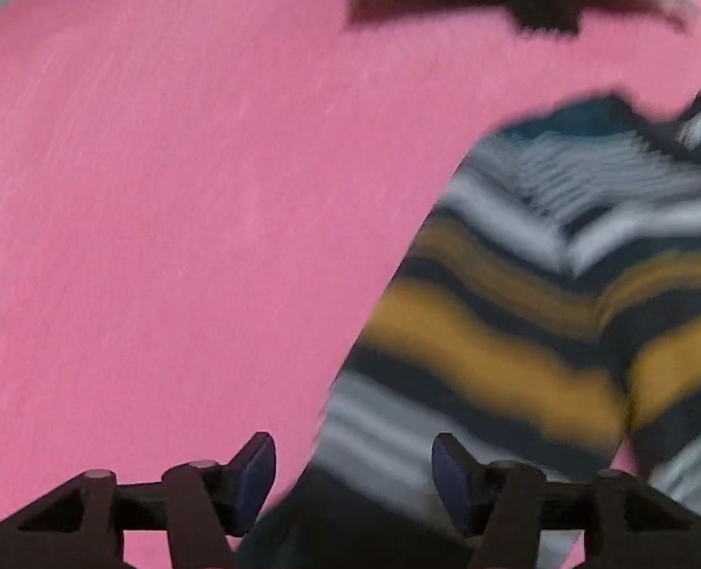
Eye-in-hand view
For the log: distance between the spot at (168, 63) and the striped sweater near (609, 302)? Somewhere around 44.6 centimetres.
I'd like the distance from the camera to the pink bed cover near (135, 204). Its depth is about 33.9 centimetres.
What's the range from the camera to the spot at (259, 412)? 25.1 centimetres from the camera.
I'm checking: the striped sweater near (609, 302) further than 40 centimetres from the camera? no
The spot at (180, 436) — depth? Somewhere near 24.6 centimetres.
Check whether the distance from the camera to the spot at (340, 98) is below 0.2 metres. no
